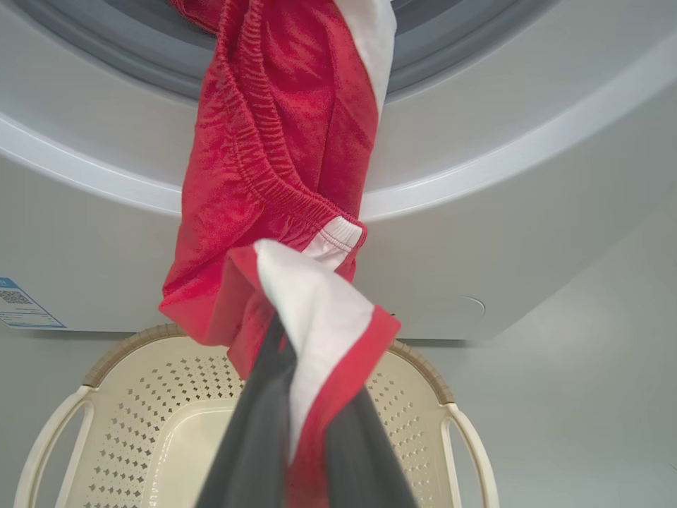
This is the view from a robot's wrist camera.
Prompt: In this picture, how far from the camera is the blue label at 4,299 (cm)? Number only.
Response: 29

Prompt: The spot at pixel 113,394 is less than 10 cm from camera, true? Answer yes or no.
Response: no

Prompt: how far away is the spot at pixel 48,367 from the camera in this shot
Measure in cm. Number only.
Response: 35

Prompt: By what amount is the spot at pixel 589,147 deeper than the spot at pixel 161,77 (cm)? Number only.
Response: 4

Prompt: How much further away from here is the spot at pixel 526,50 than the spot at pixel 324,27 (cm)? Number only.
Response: 3

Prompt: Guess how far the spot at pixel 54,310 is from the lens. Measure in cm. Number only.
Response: 31

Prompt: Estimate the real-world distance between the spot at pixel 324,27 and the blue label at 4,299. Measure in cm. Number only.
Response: 37

